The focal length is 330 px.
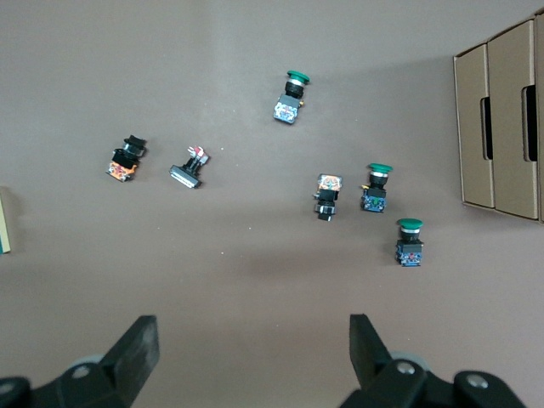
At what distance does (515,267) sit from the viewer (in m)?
0.580

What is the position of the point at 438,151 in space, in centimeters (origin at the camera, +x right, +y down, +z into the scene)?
(27.7, -9.1, 55.3)

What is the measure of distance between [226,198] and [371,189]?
24.5 cm

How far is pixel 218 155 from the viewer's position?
56.4 cm

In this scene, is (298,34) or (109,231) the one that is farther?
(109,231)

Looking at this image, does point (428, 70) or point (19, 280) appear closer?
point (428, 70)

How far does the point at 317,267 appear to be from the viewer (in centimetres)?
58.9

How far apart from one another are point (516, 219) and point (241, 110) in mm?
510

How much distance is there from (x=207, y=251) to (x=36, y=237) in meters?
0.315

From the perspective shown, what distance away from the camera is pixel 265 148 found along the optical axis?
560 millimetres

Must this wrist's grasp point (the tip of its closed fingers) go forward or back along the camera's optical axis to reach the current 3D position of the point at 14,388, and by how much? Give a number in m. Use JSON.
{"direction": "back", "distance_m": 0.069}

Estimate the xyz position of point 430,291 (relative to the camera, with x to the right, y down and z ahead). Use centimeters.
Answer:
(28.2, 15.7, 59.1)

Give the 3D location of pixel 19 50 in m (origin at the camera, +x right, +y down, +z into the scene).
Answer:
(-0.425, -0.259, 0.546)

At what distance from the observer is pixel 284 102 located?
0.524 meters

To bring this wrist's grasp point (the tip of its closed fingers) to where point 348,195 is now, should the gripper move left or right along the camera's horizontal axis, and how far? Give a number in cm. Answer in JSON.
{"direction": "right", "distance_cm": 13.8}

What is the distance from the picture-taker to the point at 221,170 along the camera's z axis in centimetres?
56.7

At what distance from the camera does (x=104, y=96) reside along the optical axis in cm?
55.4

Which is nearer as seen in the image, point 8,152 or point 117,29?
point 117,29

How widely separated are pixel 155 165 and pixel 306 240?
0.961 ft

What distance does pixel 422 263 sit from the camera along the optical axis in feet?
1.913

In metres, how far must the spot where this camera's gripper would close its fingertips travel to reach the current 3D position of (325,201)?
0.404

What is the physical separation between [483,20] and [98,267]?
0.779 m

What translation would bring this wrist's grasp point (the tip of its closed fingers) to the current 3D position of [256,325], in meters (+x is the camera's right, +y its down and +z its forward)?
(-0.023, 0.165, 0.446)

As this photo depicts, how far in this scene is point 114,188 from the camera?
57.7 cm

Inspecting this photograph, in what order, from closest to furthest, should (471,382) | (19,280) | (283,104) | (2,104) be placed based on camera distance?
(471,382) < (283,104) < (2,104) < (19,280)

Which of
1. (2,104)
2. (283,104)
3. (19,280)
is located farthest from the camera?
(19,280)

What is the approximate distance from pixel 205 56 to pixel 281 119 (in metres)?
0.164
